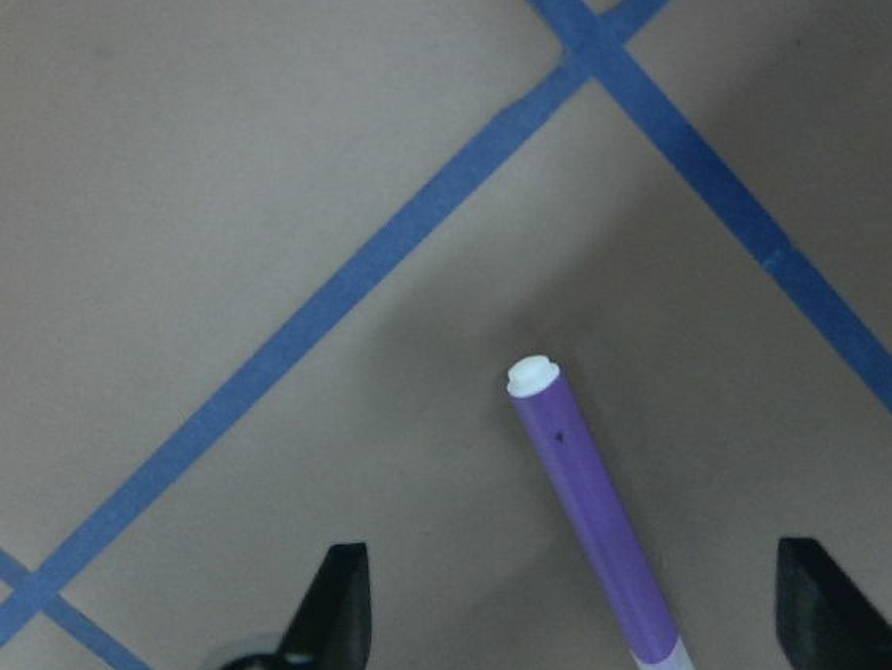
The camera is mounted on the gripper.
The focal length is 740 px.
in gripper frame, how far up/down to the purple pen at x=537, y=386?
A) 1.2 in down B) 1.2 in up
B
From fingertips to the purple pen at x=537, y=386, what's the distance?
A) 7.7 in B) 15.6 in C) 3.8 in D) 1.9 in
D
